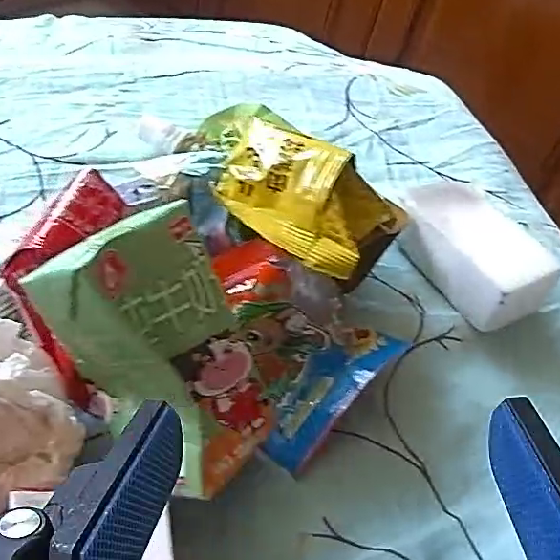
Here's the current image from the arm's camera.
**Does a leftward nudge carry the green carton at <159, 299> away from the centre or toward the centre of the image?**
Away from the centre

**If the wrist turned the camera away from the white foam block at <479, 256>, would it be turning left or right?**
Left

